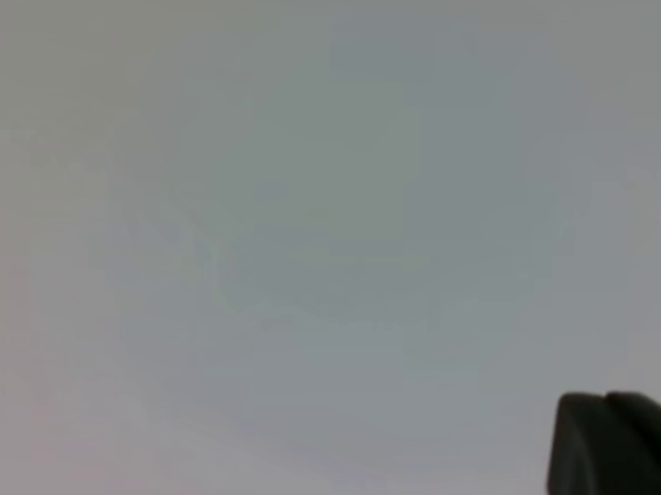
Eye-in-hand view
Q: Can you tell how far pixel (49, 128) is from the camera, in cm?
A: 43.7 cm
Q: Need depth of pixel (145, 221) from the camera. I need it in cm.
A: 44.4 cm
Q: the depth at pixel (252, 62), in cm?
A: 42.9 cm
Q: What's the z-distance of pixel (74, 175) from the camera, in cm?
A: 44.1 cm
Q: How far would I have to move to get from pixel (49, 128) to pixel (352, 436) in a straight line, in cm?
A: 27.0 cm
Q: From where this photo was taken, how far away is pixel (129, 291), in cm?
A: 45.4 cm
